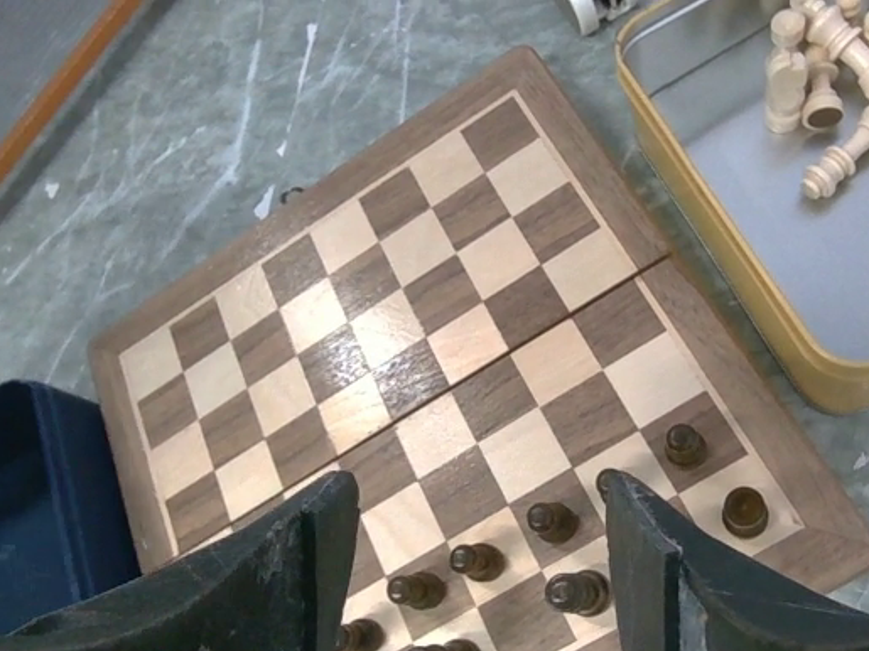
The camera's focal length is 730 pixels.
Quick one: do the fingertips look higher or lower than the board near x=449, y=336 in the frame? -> The fingertips are lower in the frame.
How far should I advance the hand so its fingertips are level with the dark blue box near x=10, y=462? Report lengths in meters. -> About 0.160 m along the axis.
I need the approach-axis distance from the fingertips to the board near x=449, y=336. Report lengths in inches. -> Still 6.0 in.
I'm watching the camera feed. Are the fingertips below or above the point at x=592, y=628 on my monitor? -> The fingertips appear above the point at x=592, y=628 in the frame.
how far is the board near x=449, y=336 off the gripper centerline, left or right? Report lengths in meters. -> Roughly 0.022 m to the left.
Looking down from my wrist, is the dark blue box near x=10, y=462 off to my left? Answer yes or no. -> Yes.
